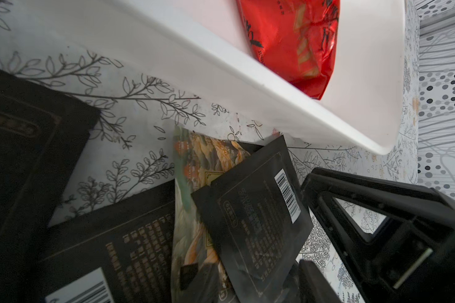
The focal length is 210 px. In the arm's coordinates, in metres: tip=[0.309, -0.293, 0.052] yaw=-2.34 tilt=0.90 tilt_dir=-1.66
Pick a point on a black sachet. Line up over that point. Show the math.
Black sachet: at (257, 222)
Where the gripper would land: (227, 255)
Error right in the picture ≈ 0.023 m
Error up in the picture ≈ 0.012 m
Picture right, in the arm's axes = (cos(yaw), sin(yaw)) = (cos(-2.34), sin(-2.34)) = (-0.696, -0.718)
Picture up, in the arm's axes = (-sin(yaw), cos(yaw)) = (0.718, -0.696)
Move = error right · picture right + error up · picture up = 0.023 · (-0.696, -0.718) + 0.012 · (0.718, -0.696) = (-0.007, -0.025) m
New position = tip + move = (0.309, -0.293) + (-0.007, -0.025) = (0.302, -0.318) m
Length of the move = √((-0.007)² + (-0.025)²) = 0.026 m
Lined up to begin with (within 0.02 m)? 0.026 ≥ 0.02, so no
